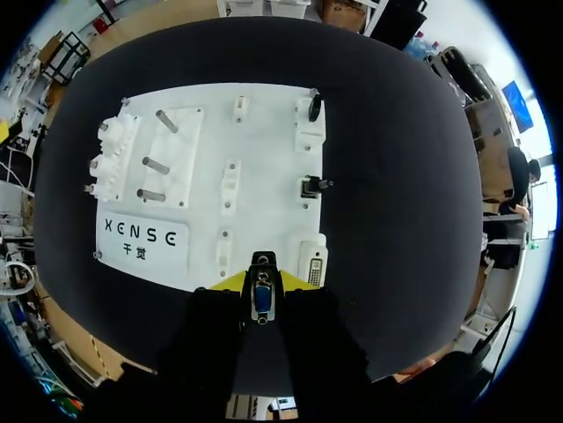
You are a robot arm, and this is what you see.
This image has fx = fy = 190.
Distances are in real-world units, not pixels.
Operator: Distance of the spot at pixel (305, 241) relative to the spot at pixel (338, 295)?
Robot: 9.8cm.
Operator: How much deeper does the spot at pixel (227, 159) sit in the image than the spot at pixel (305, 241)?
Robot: 3.4cm.
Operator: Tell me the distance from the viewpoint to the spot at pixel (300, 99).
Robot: 17.7cm.
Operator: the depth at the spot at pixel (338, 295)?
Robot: 19.3cm.
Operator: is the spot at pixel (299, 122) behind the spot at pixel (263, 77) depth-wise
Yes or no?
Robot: No.
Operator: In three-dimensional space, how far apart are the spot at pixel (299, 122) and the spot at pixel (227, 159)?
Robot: 8.4cm.
